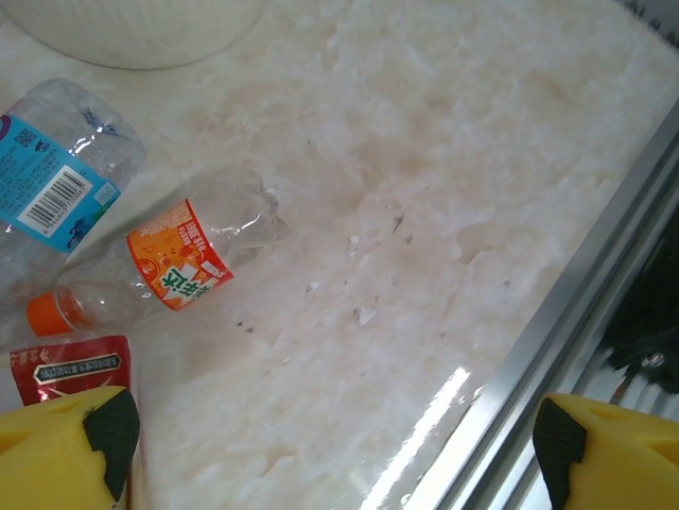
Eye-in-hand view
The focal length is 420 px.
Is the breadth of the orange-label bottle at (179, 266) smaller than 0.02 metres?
No.
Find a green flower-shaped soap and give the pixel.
Can't see any green flower-shaped soap.
